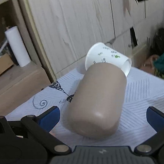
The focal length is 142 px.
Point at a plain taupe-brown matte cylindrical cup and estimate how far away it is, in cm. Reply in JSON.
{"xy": [98, 102], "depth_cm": 17.9}
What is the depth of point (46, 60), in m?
0.531
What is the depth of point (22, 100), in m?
0.526
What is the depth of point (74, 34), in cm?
56.2
